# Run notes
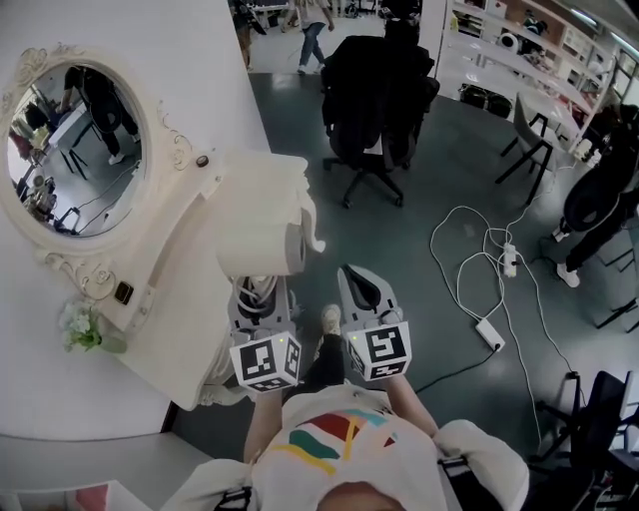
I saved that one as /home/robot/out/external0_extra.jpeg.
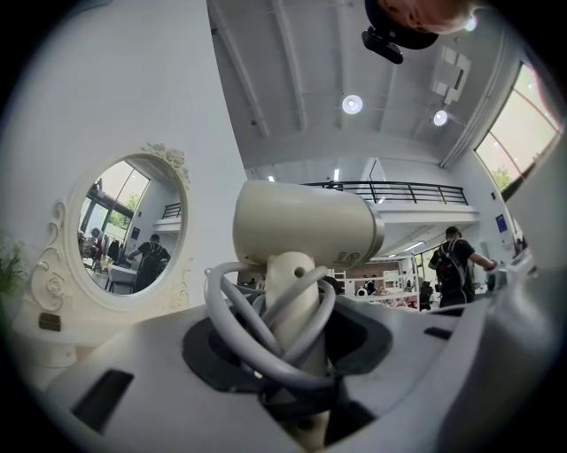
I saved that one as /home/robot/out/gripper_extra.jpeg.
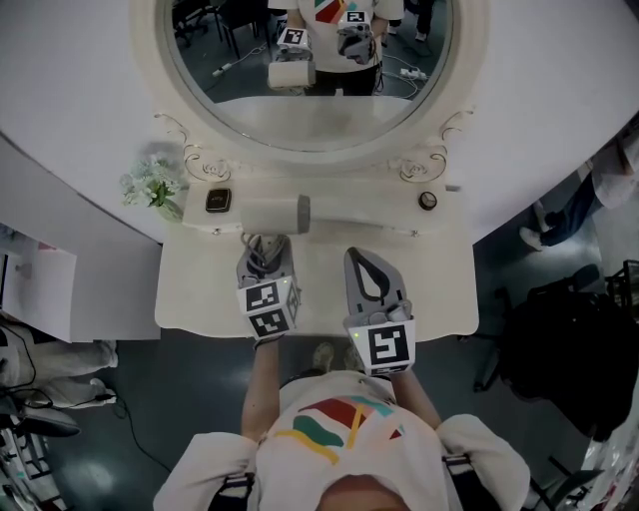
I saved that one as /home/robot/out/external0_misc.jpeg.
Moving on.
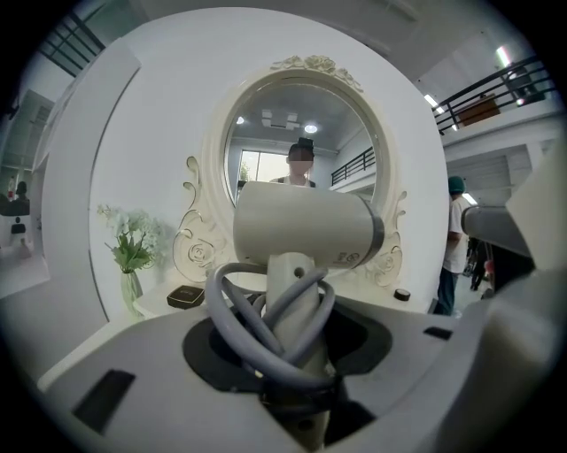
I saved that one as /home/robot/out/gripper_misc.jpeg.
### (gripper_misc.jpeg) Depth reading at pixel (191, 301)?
About 0.21m from the camera.

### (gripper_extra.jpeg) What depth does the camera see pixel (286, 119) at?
It's roughly 3.49m from the lens.

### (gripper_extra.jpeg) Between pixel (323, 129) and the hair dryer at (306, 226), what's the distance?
Looks like 4.97m.

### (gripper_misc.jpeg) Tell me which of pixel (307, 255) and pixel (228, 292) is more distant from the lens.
I'd go with pixel (307, 255).

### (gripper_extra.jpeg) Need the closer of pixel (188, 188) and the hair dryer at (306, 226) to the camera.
The hair dryer at (306, 226), by the look of it.

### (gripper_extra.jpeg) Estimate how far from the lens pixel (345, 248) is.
I'd estimate 0.10m.

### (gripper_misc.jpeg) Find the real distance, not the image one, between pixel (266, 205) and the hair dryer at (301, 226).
About 0.03m, straight-line.

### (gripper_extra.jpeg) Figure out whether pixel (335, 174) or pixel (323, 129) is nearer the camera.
Pixel (323, 129) is closer to the camera.

